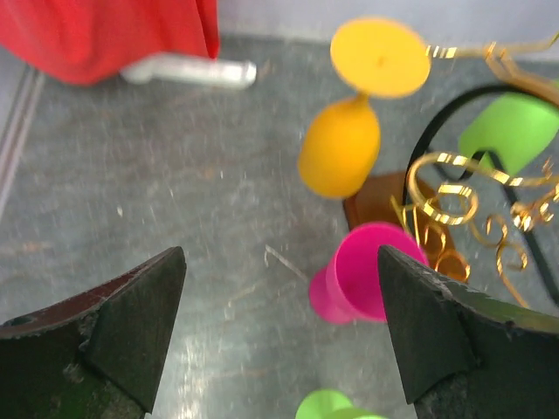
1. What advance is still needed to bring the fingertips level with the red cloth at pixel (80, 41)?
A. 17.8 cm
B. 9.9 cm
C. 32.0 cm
C
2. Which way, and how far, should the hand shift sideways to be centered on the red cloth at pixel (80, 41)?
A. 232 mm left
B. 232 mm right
A
